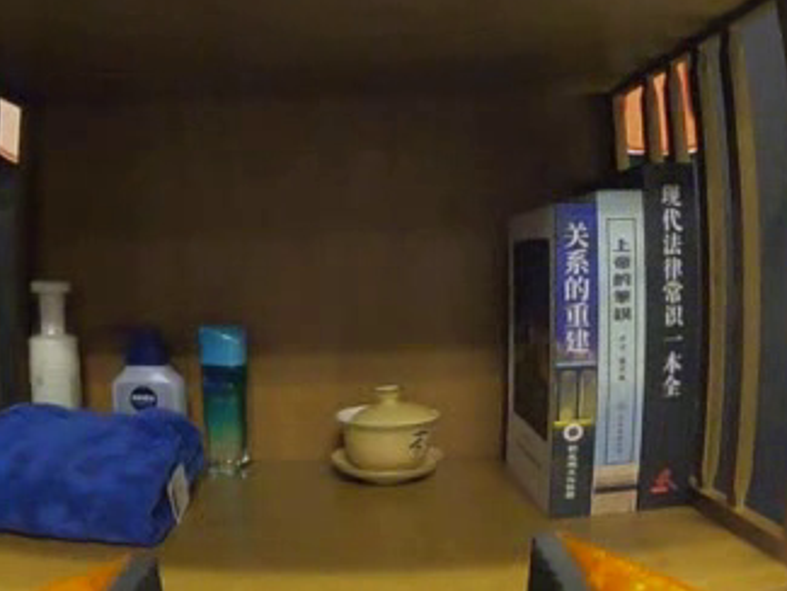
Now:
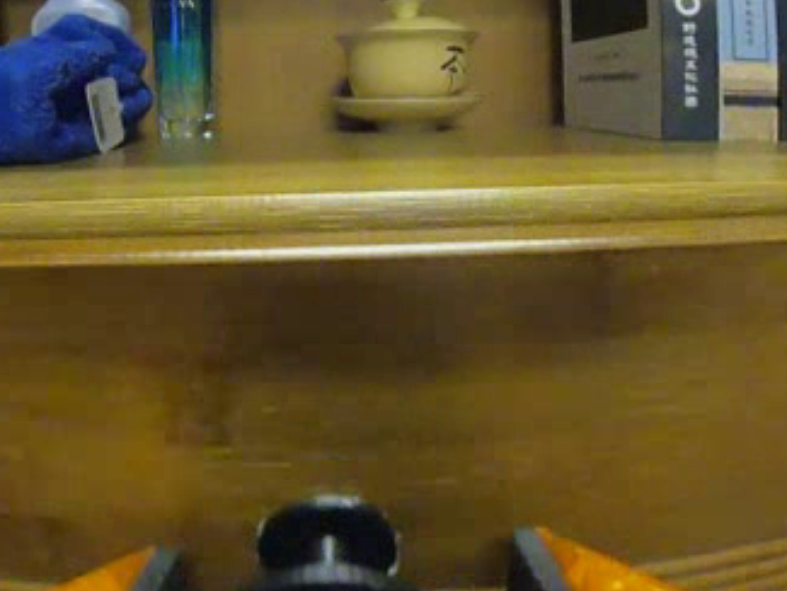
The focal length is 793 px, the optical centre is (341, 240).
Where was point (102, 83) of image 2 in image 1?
[176, 474]
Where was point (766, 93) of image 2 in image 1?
[628, 482]
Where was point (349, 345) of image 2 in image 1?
out of view
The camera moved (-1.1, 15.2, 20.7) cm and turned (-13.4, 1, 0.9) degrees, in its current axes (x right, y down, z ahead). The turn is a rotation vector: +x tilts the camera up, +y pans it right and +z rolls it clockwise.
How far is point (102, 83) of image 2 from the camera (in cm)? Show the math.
In image 1: (176, 474)
Lens distortion: too large to triangulate
Estimated depth ~ 36.4 cm
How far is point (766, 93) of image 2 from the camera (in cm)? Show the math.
In image 1: (628, 482)
Lens distortion: too large to triangulate
Estimated depth ~ 34.4 cm
